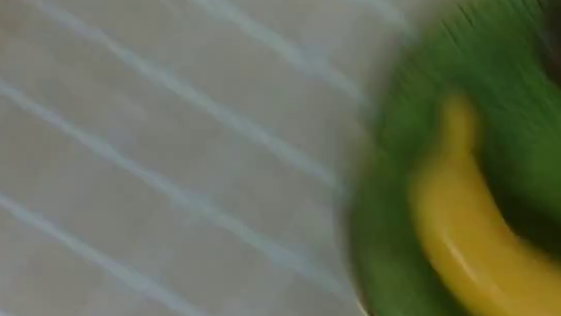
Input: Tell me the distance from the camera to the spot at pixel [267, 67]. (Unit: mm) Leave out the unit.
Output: 404
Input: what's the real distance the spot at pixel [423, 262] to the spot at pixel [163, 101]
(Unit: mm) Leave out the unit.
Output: 129
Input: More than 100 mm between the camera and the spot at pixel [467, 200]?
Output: Yes.
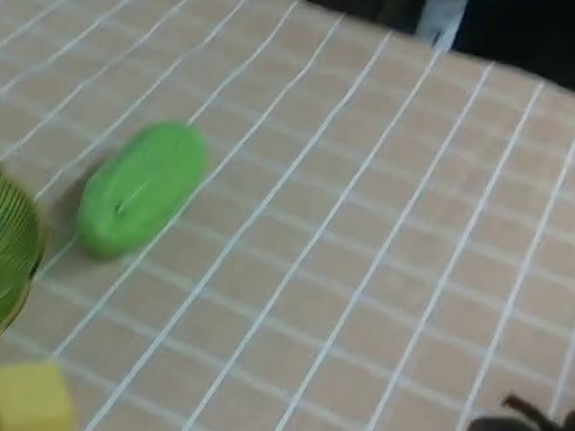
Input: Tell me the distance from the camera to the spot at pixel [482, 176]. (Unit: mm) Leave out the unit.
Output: 866
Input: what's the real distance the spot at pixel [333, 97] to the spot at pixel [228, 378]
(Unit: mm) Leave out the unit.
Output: 338
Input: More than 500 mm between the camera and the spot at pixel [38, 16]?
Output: Yes.
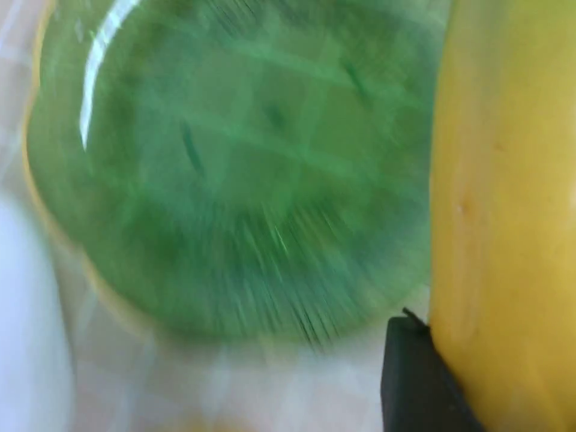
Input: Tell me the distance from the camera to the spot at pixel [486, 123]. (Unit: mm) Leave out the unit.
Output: 76
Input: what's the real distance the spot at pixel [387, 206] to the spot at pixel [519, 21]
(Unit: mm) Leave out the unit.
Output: 209
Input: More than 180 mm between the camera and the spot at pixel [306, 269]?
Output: Yes.
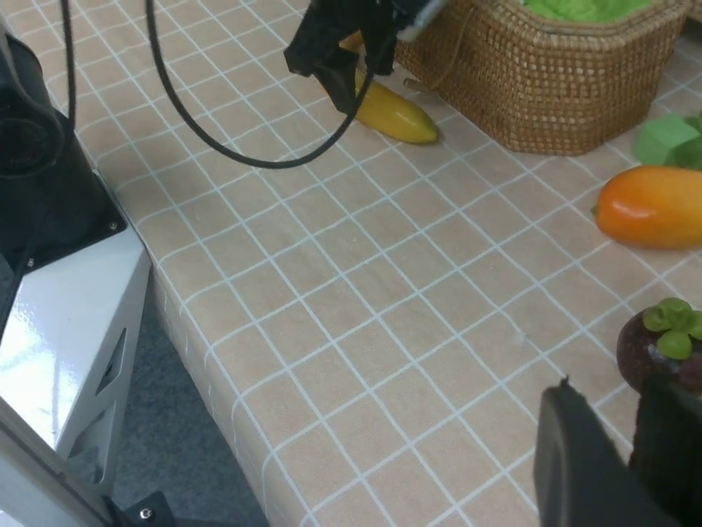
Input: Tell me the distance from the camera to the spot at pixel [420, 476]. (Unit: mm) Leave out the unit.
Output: 431
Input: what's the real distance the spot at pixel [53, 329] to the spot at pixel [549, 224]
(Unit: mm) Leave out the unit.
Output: 422
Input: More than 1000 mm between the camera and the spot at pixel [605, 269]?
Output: No.
